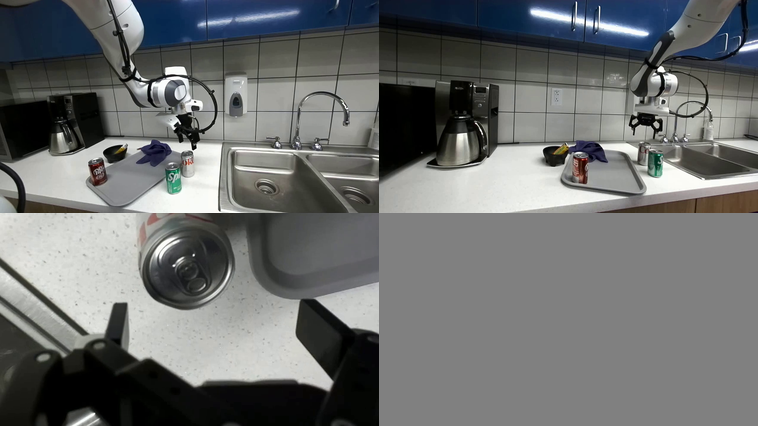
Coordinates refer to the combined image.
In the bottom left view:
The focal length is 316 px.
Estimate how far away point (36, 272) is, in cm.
28.8
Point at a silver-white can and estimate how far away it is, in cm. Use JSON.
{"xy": [184, 251], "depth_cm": 16.9}
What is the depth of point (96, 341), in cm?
11.8
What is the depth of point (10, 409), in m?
0.09
